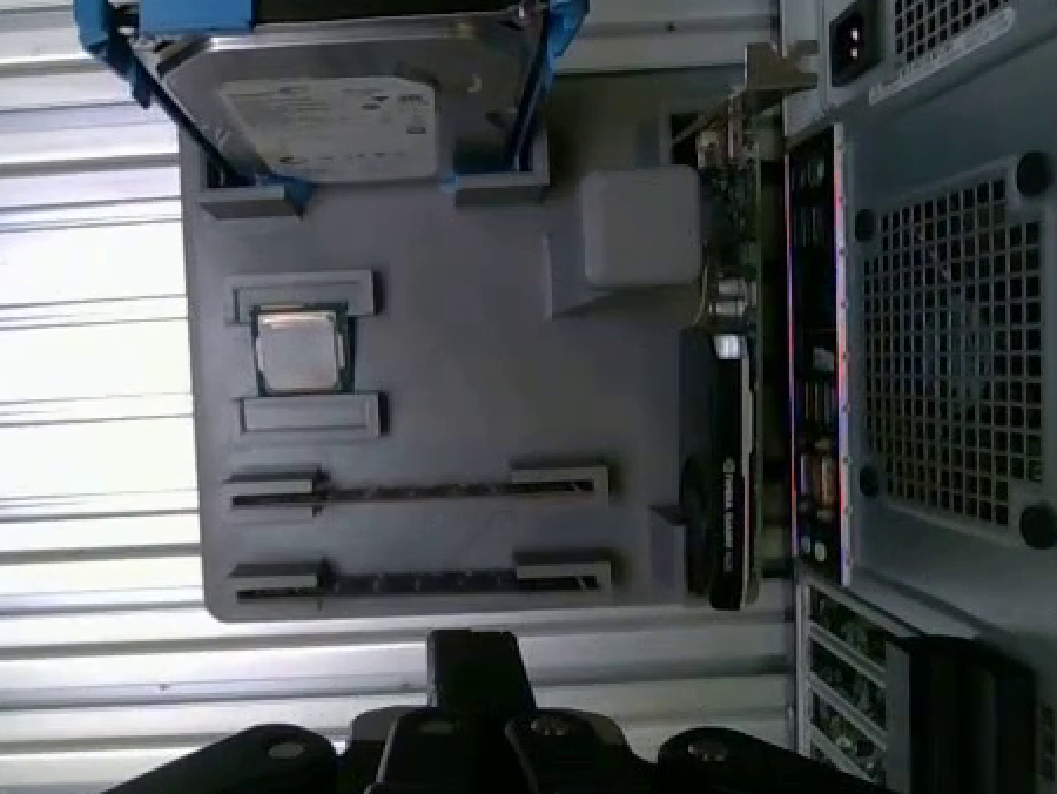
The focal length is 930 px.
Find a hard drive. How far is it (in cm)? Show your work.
Pixel: (398, 69)
Edges: (117, 72), (552, 61)
Apparent size = sqrt((552 - 117)**2 + (72 - 61)**2) = 435 px
Real size ~ 11.0 cm
Distance from the camera = focal length * real size / apparent size = 930 * 11.0 / 435 = 23.5 cm
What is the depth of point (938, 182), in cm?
25.2
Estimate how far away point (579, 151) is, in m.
0.359
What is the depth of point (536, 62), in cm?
24.0
